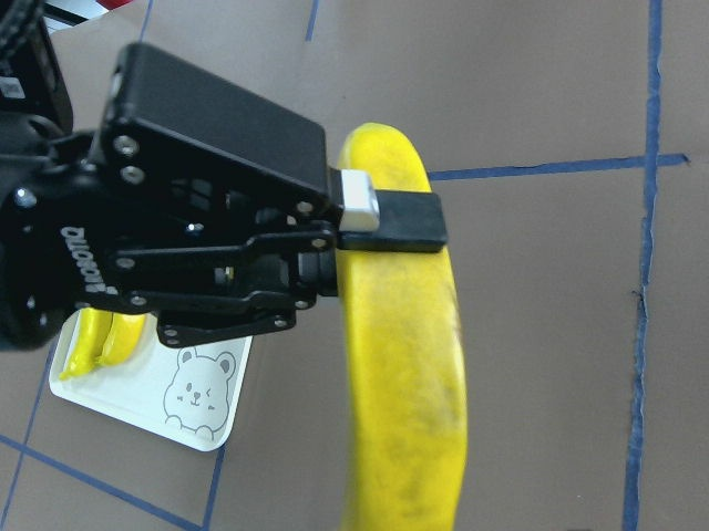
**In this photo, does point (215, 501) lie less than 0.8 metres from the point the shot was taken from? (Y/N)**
Y.

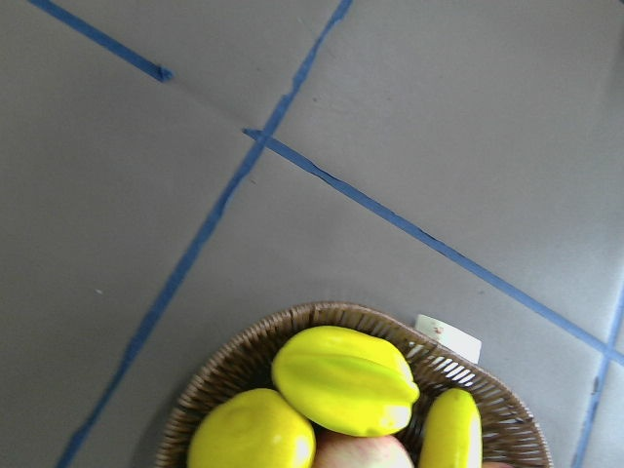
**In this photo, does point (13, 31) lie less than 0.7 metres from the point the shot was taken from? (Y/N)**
Y.

